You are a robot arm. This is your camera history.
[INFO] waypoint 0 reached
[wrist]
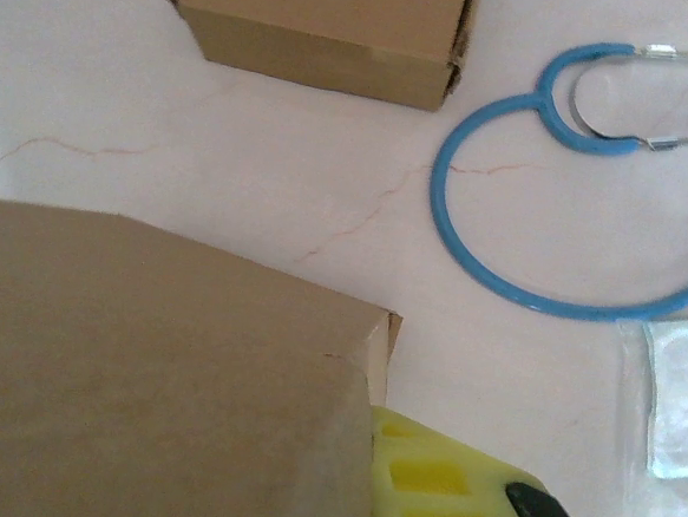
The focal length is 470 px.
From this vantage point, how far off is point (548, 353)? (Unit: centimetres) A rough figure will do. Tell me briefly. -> 27 centimeters.
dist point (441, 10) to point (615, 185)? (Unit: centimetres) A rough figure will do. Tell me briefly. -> The distance is about 15 centimeters.
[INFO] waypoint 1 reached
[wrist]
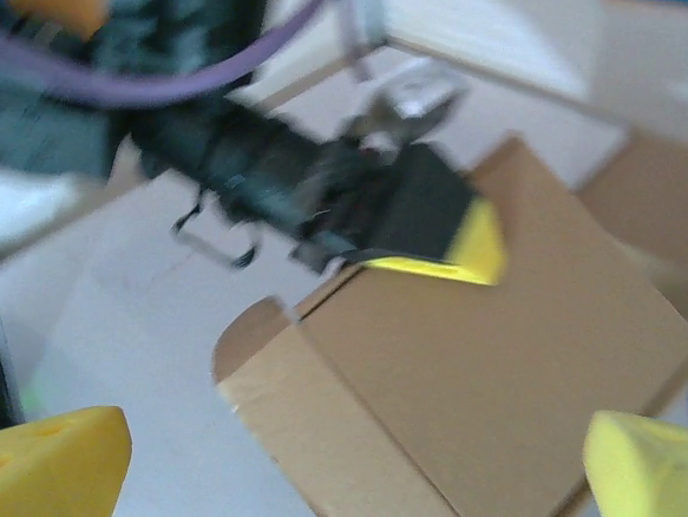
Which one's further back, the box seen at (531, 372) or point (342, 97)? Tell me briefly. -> My answer is point (342, 97).
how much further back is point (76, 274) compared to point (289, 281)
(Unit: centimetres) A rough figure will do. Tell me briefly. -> Depth difference is 8 centimeters.
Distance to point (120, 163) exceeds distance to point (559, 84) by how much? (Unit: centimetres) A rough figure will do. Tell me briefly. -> Point (120, 163) sits 12 centimeters further back.
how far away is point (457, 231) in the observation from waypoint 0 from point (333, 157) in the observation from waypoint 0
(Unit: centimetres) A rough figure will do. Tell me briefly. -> About 9 centimeters.
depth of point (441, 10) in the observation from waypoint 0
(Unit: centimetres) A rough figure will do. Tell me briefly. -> 23 centimeters from the camera.
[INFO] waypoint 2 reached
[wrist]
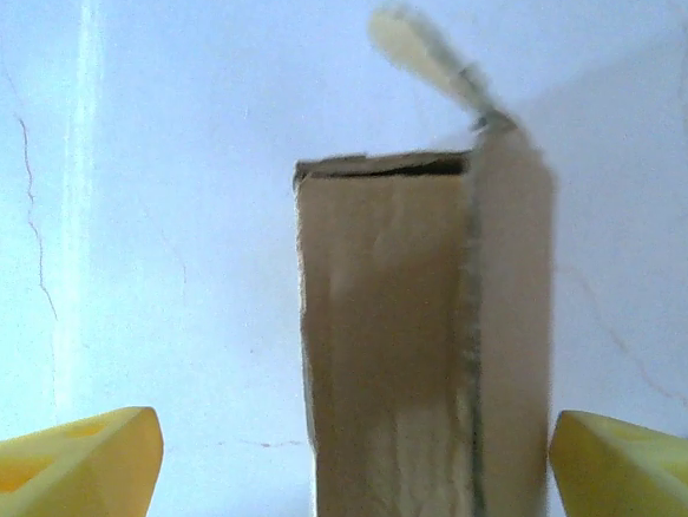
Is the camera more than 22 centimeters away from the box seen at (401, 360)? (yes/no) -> no
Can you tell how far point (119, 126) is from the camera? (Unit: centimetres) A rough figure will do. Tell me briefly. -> That's 23 centimeters.
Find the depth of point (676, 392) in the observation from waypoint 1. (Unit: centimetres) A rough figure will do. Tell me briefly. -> Its depth is about 23 centimeters.
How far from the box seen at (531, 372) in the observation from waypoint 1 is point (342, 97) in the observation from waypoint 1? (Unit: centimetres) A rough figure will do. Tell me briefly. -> Best guess: 62 centimeters.
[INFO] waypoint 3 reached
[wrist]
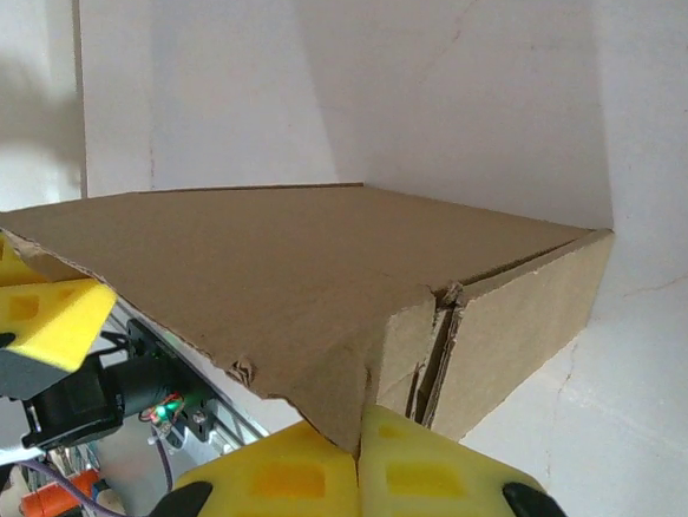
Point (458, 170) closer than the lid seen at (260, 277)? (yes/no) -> no
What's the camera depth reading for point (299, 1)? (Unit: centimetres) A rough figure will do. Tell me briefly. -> Roughly 33 centimeters from the viewpoint.
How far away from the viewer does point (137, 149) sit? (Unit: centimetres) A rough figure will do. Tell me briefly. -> I'd estimate 54 centimeters.
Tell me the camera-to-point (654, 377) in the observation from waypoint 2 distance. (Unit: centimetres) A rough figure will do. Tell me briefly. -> I'd say 27 centimeters.
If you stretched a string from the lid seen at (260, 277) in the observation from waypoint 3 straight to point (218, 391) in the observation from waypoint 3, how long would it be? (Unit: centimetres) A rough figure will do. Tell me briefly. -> About 43 centimeters apart.
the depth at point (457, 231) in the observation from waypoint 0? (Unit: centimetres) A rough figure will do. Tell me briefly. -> About 27 centimeters.
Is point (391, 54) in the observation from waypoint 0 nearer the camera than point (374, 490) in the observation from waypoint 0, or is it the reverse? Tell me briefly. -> Point (374, 490) in the observation from waypoint 0.
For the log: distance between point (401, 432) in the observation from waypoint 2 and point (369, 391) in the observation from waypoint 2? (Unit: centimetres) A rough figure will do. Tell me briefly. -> It's about 1 centimeter.
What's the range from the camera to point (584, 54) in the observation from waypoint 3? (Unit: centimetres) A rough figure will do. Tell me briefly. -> About 21 centimeters from the camera.
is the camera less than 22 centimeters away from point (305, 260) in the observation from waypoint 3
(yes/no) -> yes
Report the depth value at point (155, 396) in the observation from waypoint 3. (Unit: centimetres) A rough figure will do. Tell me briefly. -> Approximately 53 centimeters.
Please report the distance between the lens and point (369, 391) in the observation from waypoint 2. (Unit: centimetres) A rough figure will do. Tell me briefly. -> Approximately 9 centimeters.
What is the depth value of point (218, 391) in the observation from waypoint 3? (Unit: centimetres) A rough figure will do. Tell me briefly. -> Roughly 49 centimeters from the viewpoint.
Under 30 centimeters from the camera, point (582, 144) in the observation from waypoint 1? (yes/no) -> no
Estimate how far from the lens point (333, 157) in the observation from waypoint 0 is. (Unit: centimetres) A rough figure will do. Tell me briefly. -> The camera is 28 centimeters from point (333, 157) in the observation from waypoint 0.
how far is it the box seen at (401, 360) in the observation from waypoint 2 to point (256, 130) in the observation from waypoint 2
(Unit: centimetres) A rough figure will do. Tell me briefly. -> Just about 18 centimeters.
